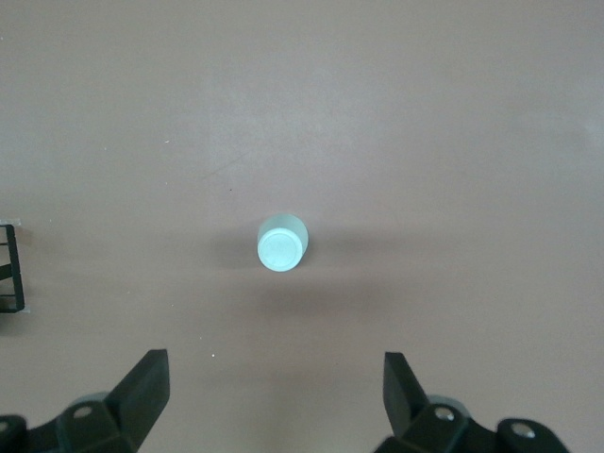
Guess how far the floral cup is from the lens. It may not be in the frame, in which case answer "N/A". N/A
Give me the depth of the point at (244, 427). 58.1 centimetres from the camera.
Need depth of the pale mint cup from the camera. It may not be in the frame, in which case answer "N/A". 45.3 centimetres, roughly.
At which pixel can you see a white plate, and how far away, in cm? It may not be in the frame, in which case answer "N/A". N/A
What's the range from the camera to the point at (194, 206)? Looks like 53.1 centimetres.
